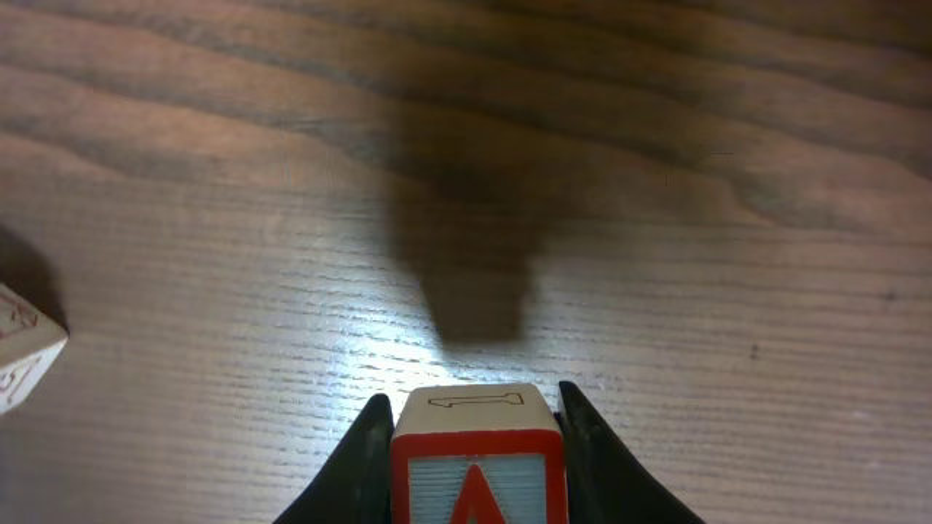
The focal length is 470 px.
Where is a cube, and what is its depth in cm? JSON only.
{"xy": [476, 441], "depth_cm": 7.3}
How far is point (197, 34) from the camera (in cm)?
11.7
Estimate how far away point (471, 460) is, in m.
0.07
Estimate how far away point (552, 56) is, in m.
0.12
